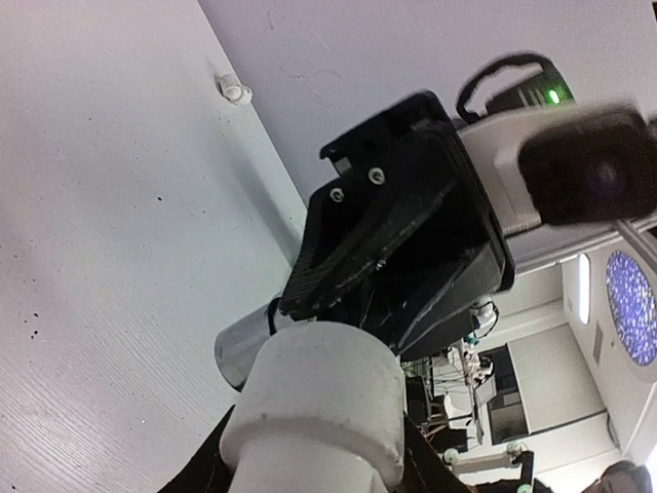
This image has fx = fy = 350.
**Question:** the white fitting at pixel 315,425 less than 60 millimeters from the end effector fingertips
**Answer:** Yes

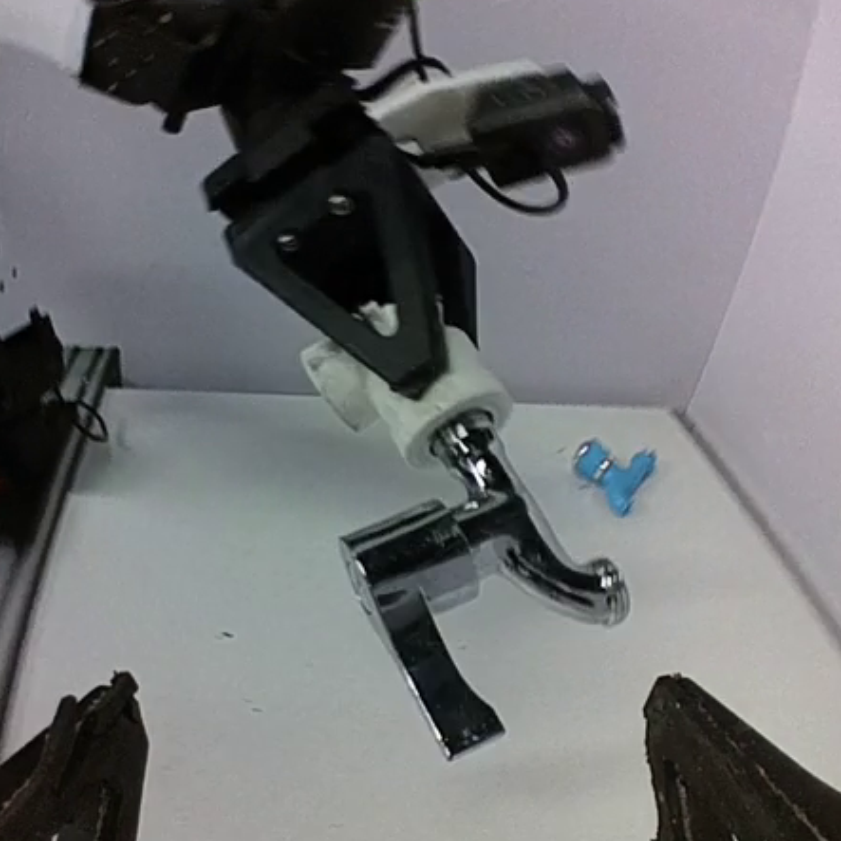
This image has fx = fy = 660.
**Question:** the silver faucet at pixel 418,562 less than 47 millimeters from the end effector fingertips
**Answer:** No

